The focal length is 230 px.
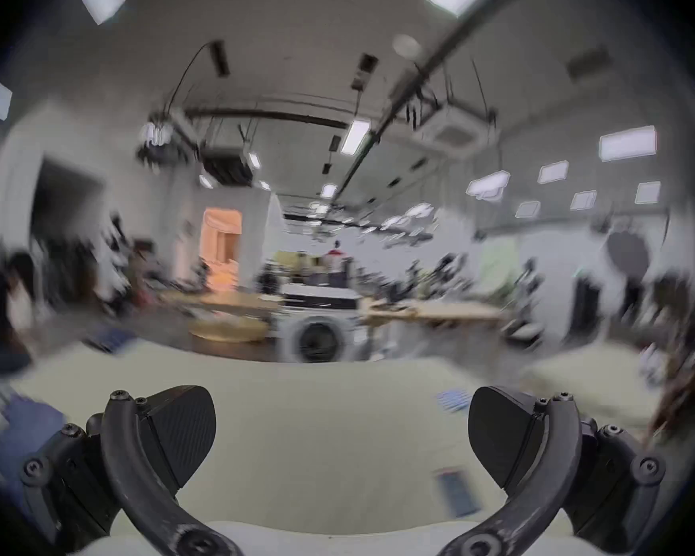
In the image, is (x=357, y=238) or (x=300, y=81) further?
(x=357, y=238)

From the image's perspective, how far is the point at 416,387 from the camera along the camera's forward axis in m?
0.906

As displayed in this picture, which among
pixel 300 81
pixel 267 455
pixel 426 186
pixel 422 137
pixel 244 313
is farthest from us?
pixel 426 186

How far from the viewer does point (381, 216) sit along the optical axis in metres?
8.977

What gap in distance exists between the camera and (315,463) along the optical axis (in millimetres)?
459

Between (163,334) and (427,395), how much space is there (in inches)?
120.19

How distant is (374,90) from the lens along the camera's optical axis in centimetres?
406.8

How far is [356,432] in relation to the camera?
0.603 metres

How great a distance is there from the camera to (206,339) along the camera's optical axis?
58.37 inches

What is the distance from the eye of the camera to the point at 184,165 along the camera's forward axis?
184.10 inches

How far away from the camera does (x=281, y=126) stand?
5.828 m

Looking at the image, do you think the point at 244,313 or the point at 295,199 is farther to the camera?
the point at 295,199

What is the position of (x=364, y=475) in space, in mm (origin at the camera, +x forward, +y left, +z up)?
(426, -45, -496)

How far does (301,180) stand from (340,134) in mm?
2684

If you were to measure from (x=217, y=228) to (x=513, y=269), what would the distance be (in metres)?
7.770

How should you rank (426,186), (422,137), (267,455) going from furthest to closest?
(426,186), (422,137), (267,455)

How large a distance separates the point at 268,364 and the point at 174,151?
582.6cm

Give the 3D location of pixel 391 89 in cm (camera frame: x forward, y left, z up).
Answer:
(395.7, -105.2, 431.3)

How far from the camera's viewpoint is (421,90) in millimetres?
2351

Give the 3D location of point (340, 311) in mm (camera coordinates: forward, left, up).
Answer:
(1629, 50, -240)

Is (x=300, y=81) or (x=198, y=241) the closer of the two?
(x=300, y=81)

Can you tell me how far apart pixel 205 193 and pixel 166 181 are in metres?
1.279

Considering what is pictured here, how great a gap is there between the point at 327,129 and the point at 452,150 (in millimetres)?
4387
